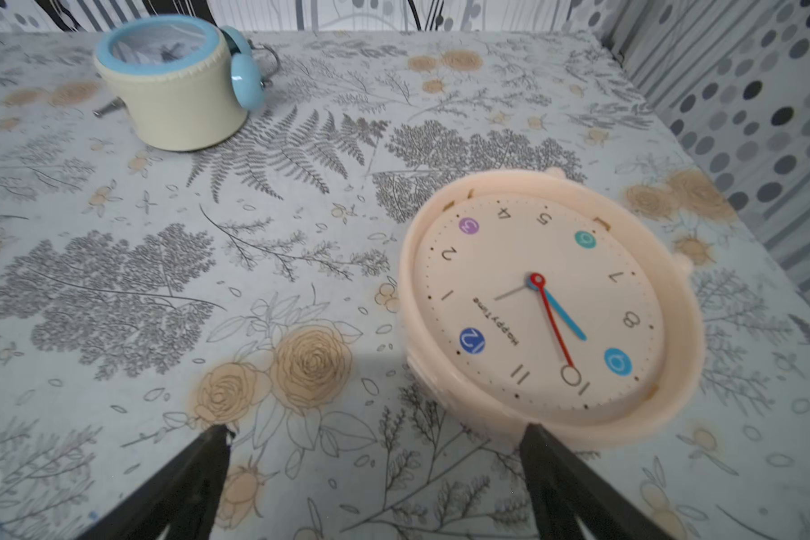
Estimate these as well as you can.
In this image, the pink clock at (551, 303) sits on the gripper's right.
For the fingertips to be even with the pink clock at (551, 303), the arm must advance 5.0 cm.
